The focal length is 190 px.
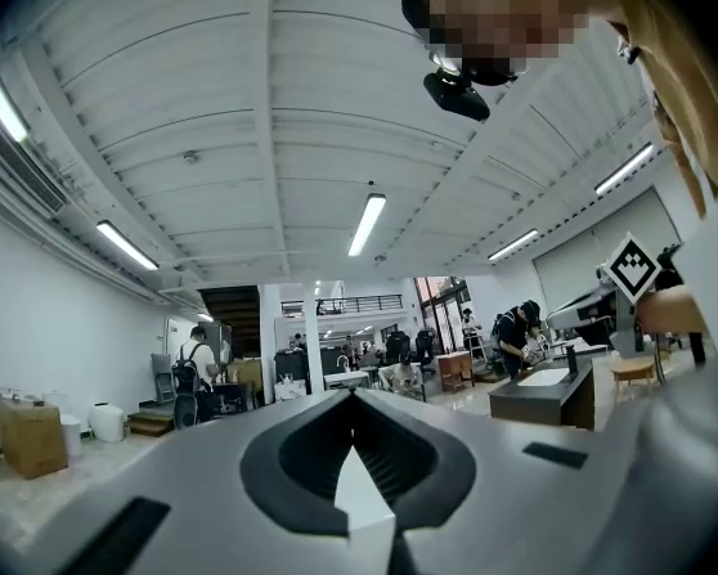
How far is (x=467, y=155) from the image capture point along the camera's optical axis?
63.87 inches

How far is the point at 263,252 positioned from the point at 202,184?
1236mm

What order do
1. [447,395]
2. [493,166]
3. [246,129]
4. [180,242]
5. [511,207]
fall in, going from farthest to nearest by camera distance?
[447,395] > [511,207] > [180,242] > [493,166] > [246,129]

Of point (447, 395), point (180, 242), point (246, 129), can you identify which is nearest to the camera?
point (246, 129)

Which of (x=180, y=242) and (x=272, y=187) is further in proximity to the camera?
(x=180, y=242)

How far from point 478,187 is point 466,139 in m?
0.819

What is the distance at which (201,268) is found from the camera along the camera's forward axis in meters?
2.859

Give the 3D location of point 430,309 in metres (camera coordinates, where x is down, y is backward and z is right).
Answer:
(0.583, -5.122, 1.938)

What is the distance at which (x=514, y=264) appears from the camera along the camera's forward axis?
4.327 m

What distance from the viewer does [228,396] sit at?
2.450 metres

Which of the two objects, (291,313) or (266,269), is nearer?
(266,269)

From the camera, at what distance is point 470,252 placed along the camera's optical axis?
3898 millimetres

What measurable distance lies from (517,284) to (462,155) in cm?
413.1

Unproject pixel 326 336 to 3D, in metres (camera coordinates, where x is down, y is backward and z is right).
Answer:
(1.331, -5.130, -0.886)

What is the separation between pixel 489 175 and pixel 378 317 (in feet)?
12.818

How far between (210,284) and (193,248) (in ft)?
3.046

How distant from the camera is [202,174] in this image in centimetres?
137.6

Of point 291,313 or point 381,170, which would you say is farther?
point 291,313

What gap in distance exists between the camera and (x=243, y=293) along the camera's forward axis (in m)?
3.596

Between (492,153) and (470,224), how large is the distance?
1.435 meters

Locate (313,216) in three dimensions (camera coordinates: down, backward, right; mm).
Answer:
(-901, -2352, -569)

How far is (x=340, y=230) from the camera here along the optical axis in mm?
2746

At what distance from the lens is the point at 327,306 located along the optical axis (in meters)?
4.990
